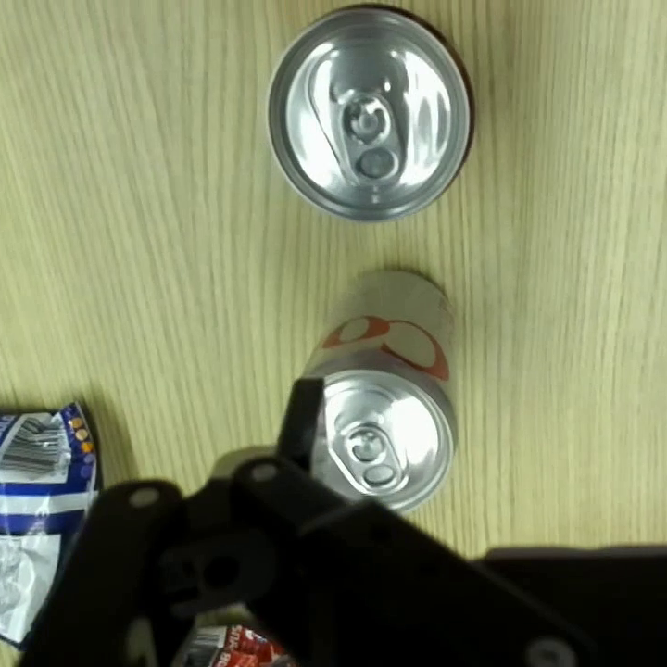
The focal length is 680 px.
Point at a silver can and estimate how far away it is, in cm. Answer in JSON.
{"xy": [369, 95], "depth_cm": 17.4}
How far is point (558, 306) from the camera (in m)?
0.299
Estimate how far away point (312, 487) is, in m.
0.109
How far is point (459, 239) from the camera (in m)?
0.293
